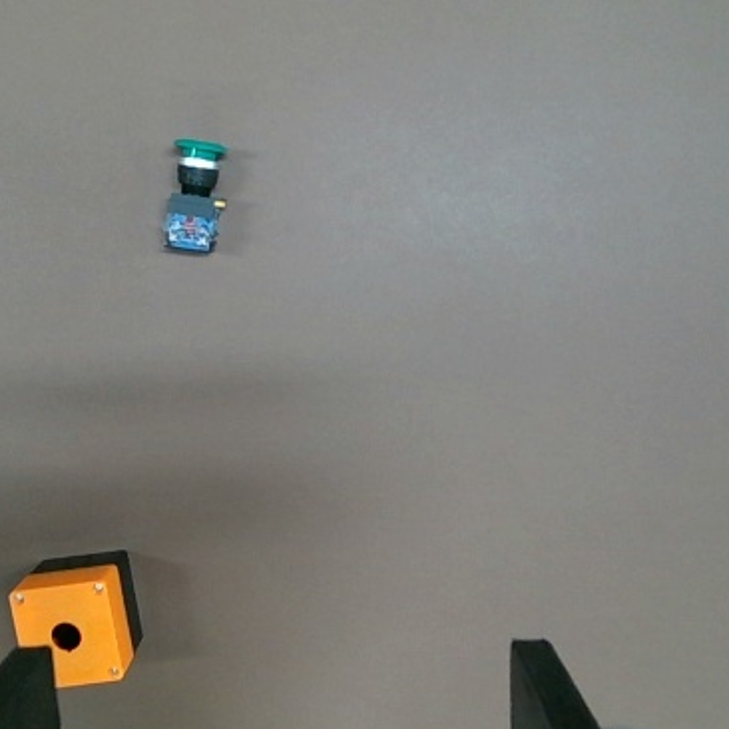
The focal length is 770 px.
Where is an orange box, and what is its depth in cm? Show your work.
Location: (72, 606)
Opposite edges: (66, 558), (85, 684)
Span in the image = sqrt((85 - 66)**2 + (684 - 558)**2) = 127 px
Actual span ~ 9.7 cm
Depth = focal length * actual span / span in the image = 770 * 9.7 / 127 = 58.8 cm
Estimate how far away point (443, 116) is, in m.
0.572
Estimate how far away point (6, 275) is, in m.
0.588
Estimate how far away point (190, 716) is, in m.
0.644
